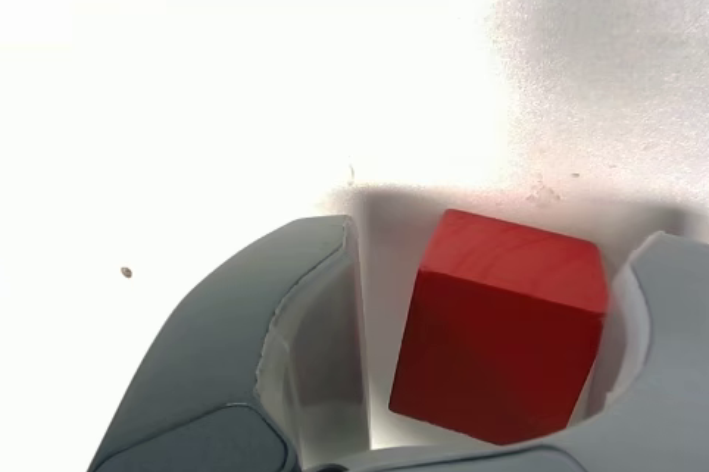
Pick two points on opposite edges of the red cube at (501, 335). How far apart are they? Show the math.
Physical span ≈ 5.2 cm
Edges: (477, 437), (527, 227)
Span in the image = √((527 − 477)² + (437 − 227)²) = 216 px
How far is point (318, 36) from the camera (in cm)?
14.4
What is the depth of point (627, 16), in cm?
12.2
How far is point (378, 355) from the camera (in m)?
0.178
